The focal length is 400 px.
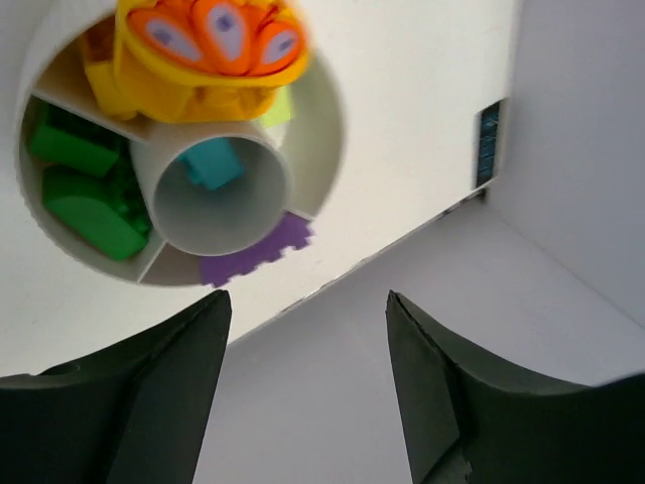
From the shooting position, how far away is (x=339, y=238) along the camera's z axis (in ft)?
1.366

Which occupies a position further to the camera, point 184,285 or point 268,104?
point 184,285

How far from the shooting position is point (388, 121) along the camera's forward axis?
0.346 metres

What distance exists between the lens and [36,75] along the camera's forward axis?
134mm

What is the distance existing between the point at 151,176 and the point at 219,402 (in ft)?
1.219

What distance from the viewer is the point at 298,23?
143 millimetres

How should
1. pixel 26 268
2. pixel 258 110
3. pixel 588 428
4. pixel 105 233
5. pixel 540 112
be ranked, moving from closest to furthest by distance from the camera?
pixel 588 428
pixel 258 110
pixel 105 233
pixel 26 268
pixel 540 112

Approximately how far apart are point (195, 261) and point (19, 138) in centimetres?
10.6

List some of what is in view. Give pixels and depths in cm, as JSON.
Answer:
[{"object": "cyan brick", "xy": [214, 164], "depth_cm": 18.8}, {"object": "purple brick", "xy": [253, 260], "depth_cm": 20.7}]

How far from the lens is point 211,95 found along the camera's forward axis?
0.142 metres

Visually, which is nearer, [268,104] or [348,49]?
[268,104]

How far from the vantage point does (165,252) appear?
22.3 cm

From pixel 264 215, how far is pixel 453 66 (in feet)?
0.806

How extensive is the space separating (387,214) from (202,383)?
1.111ft

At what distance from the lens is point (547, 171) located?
410mm

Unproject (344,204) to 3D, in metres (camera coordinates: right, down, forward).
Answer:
(0.021, -0.043, 0.387)

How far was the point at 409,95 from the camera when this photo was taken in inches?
13.31

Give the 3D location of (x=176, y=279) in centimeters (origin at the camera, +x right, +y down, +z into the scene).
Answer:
(-8.3, 1.8, 22.3)
